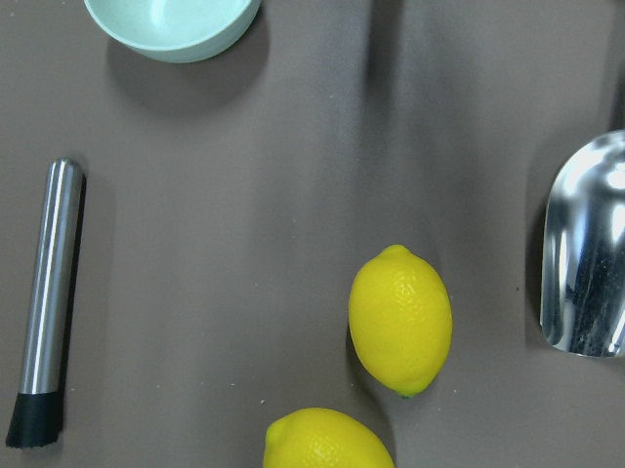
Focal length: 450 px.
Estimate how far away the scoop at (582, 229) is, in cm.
30.0
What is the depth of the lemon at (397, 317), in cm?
26.8
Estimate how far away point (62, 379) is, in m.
0.336
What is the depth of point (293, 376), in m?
0.323
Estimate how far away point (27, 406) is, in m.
0.311
